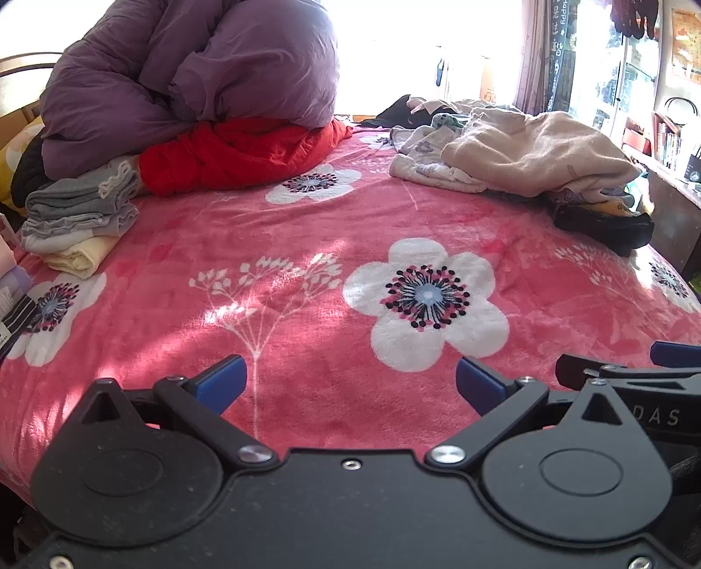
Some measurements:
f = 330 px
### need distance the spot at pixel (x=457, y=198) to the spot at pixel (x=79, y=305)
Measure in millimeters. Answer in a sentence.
In the real scene, the spot at pixel (x=457, y=198) and the spot at pixel (x=79, y=305) are separated by 702mm, point to point.

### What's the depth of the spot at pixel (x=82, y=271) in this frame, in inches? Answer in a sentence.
Relative to the camera, the spot at pixel (x=82, y=271) sits at a depth of 15.6in.

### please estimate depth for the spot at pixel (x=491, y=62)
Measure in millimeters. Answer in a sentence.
From where the picture was taken, the spot at pixel (x=491, y=62) is about 2601mm away.

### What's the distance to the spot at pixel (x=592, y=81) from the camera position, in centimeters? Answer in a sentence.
The spot at pixel (x=592, y=81) has a depth from the camera of 132.6cm.

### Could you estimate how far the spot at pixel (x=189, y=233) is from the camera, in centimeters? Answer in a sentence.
The distance from the camera to the spot at pixel (x=189, y=233) is 49.9cm.

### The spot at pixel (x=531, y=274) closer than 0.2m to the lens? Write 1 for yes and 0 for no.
0

